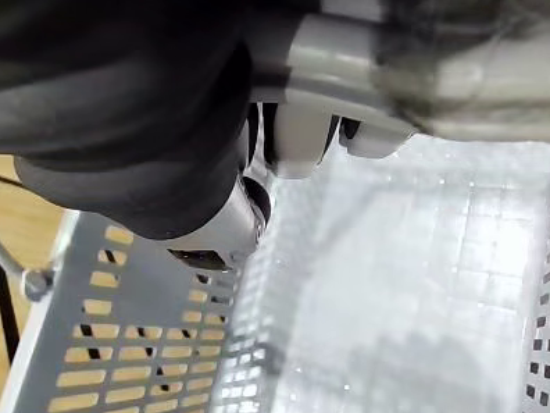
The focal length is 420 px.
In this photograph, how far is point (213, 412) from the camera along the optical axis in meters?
0.33

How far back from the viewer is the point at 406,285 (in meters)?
0.32

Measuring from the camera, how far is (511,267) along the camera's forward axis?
0.974ft

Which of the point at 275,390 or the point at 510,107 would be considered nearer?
the point at 510,107

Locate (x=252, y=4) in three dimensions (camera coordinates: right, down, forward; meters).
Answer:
(-0.004, -0.030, 0.064)

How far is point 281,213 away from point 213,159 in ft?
0.97

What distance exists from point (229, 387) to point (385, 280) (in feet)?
0.50

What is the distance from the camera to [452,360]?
29.5 cm

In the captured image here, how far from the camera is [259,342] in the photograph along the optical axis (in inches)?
13.64

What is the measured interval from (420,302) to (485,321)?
0.04m

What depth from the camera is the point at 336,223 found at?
34.9cm

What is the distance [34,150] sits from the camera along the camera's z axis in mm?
57

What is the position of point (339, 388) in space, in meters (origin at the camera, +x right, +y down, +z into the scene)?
(0.048, 0.137, 0.318)

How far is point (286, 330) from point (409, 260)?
11.0cm

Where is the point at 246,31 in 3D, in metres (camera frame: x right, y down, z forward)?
(-0.005, -0.028, 0.069)

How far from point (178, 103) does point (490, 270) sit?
29.5cm

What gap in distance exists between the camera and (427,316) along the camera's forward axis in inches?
12.16

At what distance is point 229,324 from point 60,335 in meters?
0.16

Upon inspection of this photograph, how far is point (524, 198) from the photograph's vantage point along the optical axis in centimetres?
30.3

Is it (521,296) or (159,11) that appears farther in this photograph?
(521,296)

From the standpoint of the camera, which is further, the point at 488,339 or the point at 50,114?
the point at 488,339
